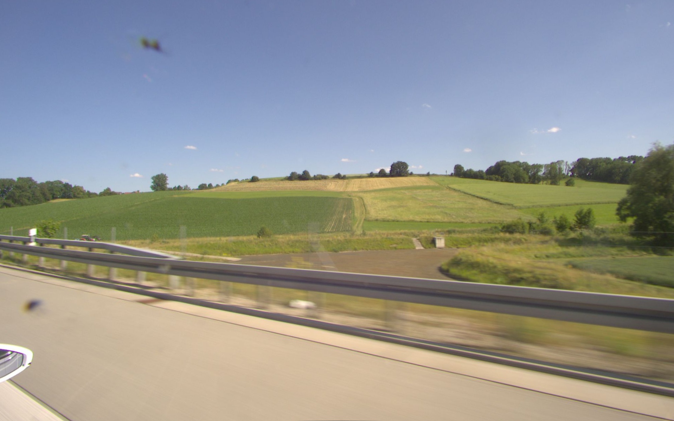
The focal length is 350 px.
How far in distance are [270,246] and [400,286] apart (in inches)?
1743

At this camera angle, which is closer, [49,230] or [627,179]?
[49,230]

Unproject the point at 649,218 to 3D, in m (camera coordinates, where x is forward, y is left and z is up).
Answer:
(55.73, -50.53, -1.25)

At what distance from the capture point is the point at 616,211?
207 feet

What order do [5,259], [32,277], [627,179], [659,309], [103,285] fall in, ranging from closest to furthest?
1. [103,285]
2. [32,277]
3. [5,259]
4. [659,309]
5. [627,179]

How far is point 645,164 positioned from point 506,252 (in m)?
29.4

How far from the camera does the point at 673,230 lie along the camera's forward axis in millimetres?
53856

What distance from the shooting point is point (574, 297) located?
2471 centimetres

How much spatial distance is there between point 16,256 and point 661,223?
3035 inches

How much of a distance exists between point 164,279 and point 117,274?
6.68ft

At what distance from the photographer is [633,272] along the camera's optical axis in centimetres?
3762

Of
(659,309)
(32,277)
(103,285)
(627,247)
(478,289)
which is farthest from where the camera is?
(627,247)

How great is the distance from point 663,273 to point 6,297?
51.5 metres

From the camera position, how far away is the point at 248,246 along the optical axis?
78617 millimetres

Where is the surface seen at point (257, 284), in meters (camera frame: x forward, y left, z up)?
(5.60, 1.29, -1.16)

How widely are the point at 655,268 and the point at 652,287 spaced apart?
8382 mm

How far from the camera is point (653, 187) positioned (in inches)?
2234

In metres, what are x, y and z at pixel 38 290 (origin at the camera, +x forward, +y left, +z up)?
(7.44, 6.44, -1.66)

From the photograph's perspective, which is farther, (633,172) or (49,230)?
(633,172)

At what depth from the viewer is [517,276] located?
37.0 metres

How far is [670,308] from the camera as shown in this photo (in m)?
24.7

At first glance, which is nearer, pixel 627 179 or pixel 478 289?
pixel 478 289

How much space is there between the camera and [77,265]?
34.5 feet
